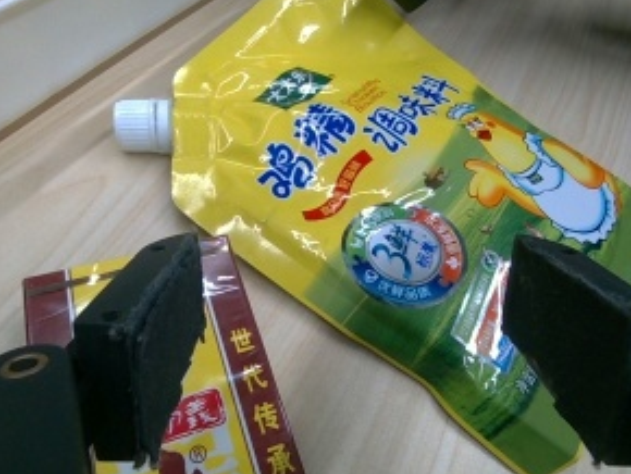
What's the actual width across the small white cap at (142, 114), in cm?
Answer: 2.0 centimetres
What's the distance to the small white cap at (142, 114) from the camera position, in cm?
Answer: 17.8 centimetres
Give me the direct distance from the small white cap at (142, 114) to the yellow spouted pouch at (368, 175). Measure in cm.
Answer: 8.9 centimetres
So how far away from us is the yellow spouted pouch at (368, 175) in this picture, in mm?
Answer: 179 millimetres
